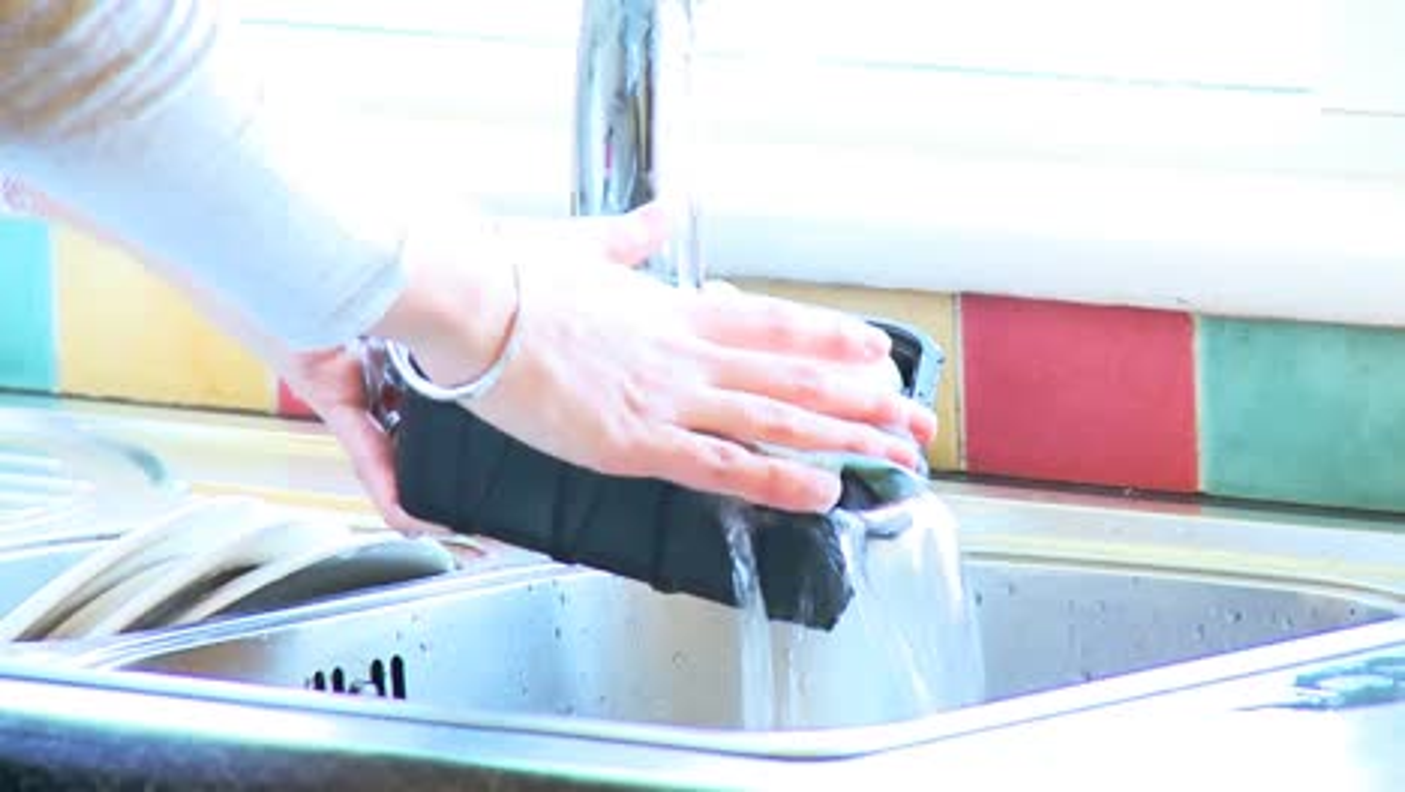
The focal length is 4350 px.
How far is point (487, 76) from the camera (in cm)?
217.4
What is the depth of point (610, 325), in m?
1.557
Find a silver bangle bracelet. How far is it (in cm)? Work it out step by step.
Pixel: (478, 382)
Endpoints: (412, 388), (520, 331)
Span in the image = √((520 - 412)² + (388 - 331)²) = 122 px
Physical span ≈ 4.5 cm
Distance = focal length · physical span / span in the image = 4350 · 4.5 / 122 = 160.5 cm
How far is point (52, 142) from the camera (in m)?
1.408
